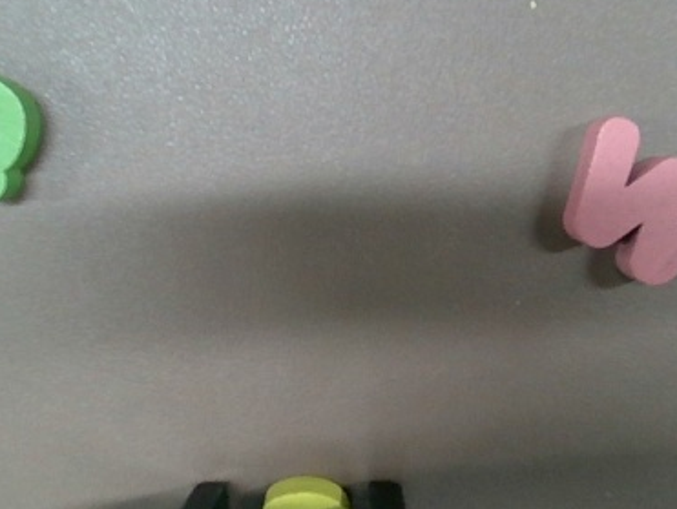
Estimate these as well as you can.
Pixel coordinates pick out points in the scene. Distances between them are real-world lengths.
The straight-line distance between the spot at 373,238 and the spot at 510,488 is 0.06 m.
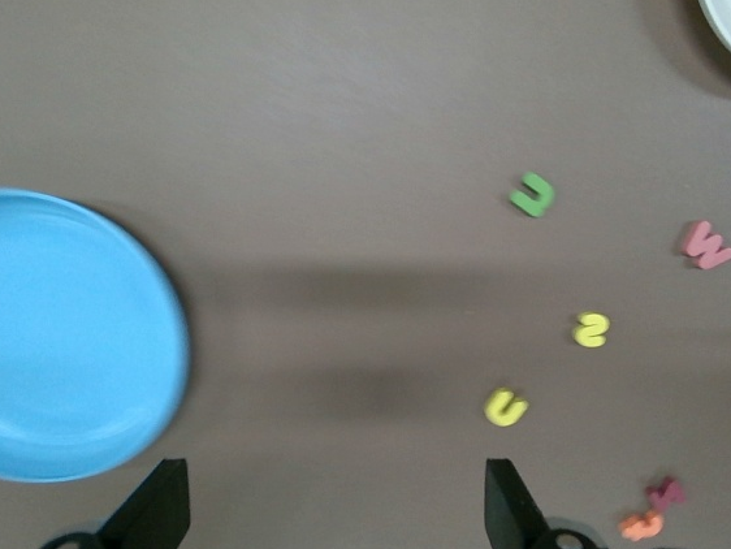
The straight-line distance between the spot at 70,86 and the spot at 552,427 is 0.41 m.
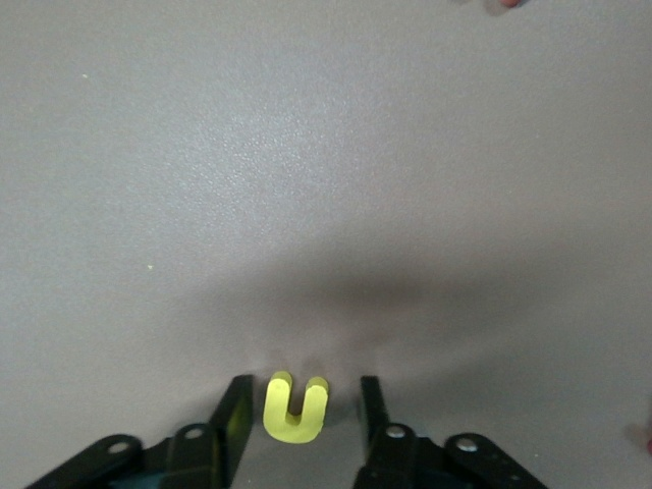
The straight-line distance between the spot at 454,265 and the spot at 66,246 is 0.15 m.
